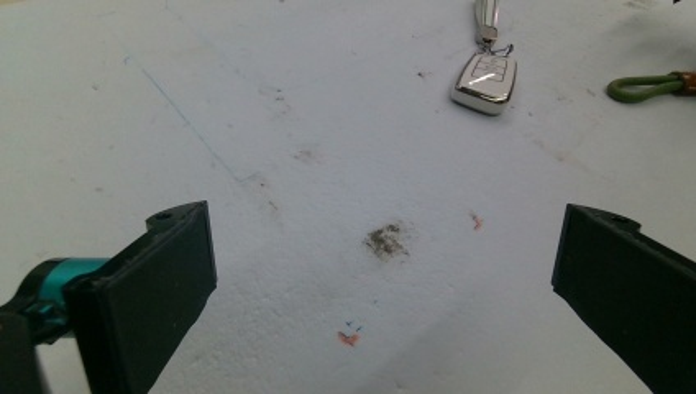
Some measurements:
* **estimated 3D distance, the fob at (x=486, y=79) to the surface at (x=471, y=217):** 11.9cm
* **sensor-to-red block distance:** not found
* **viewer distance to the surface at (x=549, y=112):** 27.7cm
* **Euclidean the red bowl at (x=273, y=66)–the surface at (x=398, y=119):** not in this picture
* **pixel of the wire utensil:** can't see any wire utensil
